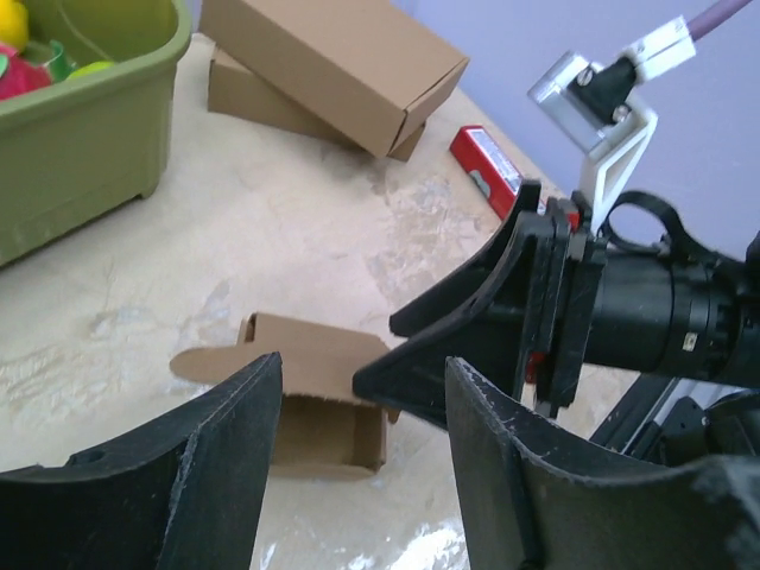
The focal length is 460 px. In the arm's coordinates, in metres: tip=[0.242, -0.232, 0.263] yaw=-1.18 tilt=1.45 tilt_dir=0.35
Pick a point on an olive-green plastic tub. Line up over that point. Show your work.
Olive-green plastic tub: at (83, 139)
Where the gripper would land: (264, 504)
Offset right in the image ≈ -0.170 m
Offset up in the image ≈ 0.206 m
Image right, in the arm's axes = (cos(yaw), sin(yaw)) = (cos(-1.18), sin(-1.18)) = (0.381, -0.925)
Image up, in the arm's axes = (-sin(yaw), cos(yaw)) = (0.925, 0.381)
Move = offset right × image right + offset up × image up = -0.170 × (0.381, -0.925) + 0.206 × (0.925, 0.381) = (0.126, 0.236) m
Target = tip + move = (0.242, -0.232) + (0.126, 0.236) = (0.368, 0.004) m
Length of the move = √(0.126² + 0.236²) = 0.268 m
Lined up before moving (within 0.02 m)? 0.268 ≥ 0.02, so no
